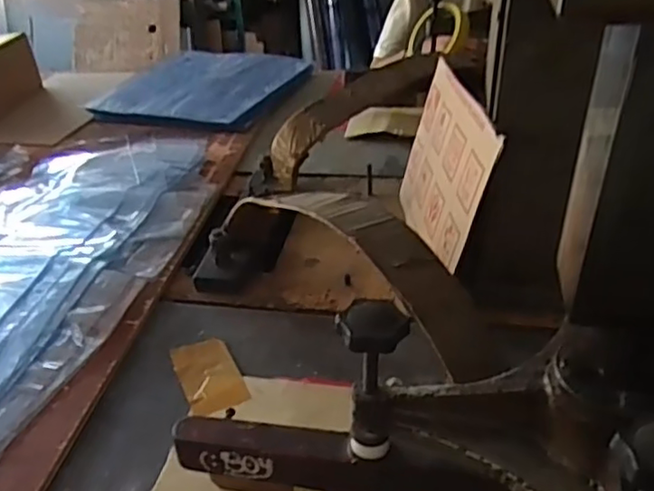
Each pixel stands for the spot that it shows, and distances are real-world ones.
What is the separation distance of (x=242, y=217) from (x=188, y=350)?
6.66 inches

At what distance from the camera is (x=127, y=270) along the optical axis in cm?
64.0

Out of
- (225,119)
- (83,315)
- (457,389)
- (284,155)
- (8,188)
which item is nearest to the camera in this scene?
(457,389)

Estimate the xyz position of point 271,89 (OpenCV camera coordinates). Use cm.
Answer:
(-9.5, -26.2, 107.3)

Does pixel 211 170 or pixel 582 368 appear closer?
pixel 582 368

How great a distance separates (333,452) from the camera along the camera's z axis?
370 millimetres

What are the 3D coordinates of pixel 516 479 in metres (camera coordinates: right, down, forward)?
(0.093, 0.116, 0.307)

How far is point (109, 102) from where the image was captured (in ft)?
3.480

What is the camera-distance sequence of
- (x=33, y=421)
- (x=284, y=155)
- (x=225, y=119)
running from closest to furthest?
(x=33, y=421) < (x=284, y=155) < (x=225, y=119)

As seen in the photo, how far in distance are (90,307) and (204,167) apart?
0.323 metres

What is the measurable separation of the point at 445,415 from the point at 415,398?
1.8cm

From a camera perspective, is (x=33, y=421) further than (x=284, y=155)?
No

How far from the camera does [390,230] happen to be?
462 mm

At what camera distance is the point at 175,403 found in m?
0.491

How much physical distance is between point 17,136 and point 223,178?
17.51 inches

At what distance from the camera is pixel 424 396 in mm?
335

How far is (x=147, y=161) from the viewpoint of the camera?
826 millimetres

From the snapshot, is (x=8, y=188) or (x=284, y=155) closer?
(x=284, y=155)

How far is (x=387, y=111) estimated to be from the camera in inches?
37.94

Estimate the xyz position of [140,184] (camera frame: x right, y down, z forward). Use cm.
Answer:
(-23.5, -7.7, 77.8)

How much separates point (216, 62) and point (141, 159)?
0.416 m

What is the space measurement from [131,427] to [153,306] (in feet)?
0.510

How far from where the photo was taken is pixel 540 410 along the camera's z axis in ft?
1.047
